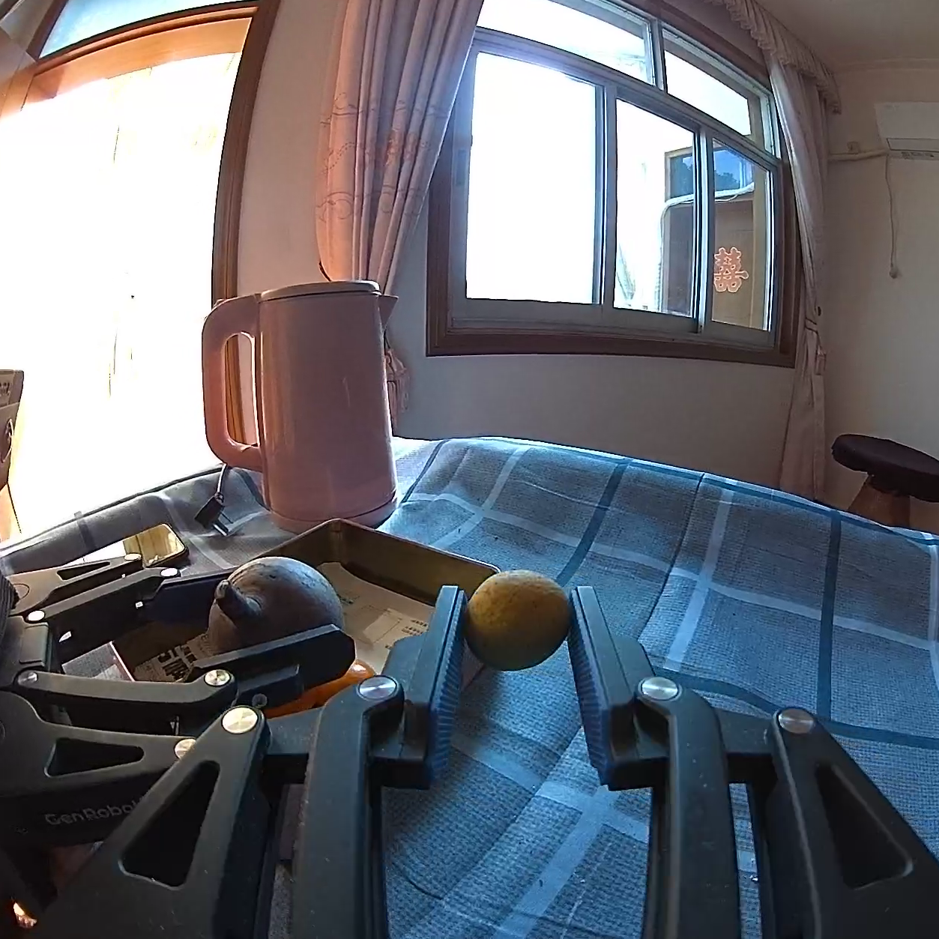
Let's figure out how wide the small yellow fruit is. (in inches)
around 1.0 inches

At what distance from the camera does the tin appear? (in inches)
around 12.3 inches

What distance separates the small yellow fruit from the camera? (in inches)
around 4.1 inches

